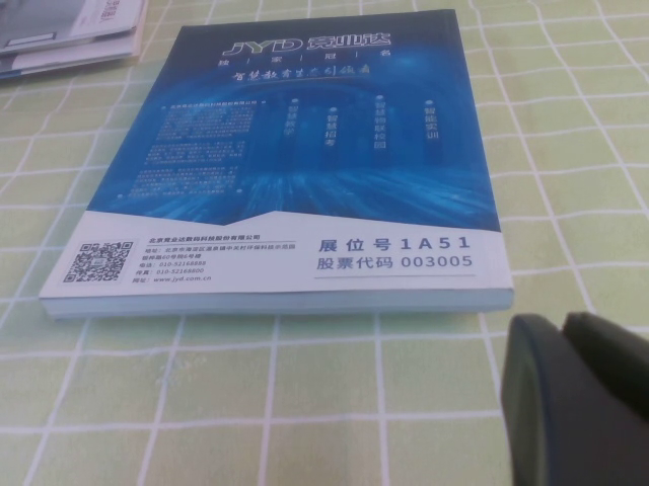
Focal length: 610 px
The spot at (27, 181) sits 41.2 cm from the camera.
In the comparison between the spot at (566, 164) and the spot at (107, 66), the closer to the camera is the spot at (566, 164).
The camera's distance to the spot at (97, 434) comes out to 26.2 cm.
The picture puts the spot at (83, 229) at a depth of 31.7 cm.
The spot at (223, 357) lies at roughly 28.3 cm from the camera.
